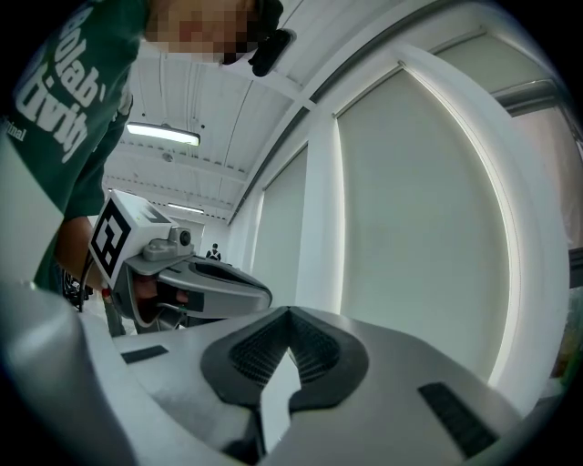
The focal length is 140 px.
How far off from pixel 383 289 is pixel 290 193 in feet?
4.097

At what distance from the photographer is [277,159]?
1.695m

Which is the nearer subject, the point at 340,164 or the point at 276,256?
the point at 340,164

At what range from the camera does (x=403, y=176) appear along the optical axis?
20.10 inches

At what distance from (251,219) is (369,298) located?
197.0 centimetres

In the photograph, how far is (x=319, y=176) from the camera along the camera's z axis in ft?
2.634

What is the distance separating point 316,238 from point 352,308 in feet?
1.325

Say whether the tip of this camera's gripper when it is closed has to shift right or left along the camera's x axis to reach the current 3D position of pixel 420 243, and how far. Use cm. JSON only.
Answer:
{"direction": "right", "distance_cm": 50.4}

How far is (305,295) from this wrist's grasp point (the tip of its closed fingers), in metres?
0.645

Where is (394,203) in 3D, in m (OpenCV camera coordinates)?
(0.467, -0.154, 0.538)

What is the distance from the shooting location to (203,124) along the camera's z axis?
1.326 m

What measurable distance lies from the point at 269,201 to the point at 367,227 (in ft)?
5.244

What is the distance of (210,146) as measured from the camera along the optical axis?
1.732 metres

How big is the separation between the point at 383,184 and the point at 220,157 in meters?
2.418

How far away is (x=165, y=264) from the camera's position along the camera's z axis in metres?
0.097

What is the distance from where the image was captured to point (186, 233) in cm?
13.3

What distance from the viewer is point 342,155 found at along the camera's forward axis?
2.873 ft

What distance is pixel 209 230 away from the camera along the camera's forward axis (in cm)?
396.6

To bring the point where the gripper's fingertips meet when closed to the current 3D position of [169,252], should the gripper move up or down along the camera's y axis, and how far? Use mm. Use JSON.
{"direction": "up", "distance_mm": 38}

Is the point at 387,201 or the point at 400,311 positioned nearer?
the point at 400,311

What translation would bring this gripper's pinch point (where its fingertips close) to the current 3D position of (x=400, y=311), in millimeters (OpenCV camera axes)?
(437, 246, 322)

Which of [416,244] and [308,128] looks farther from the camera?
[308,128]

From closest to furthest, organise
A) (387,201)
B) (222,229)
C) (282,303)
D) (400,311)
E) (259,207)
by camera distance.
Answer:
(400,311) → (387,201) → (282,303) → (259,207) → (222,229)

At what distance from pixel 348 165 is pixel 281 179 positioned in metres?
1.122

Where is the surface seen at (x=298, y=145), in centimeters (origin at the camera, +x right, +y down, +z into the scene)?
(6.5, -105.3, 140.5)

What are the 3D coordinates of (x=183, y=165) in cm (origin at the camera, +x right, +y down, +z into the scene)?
(-189.5, -125.2, 186.6)

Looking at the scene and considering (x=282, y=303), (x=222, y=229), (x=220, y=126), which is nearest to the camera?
(x=282, y=303)
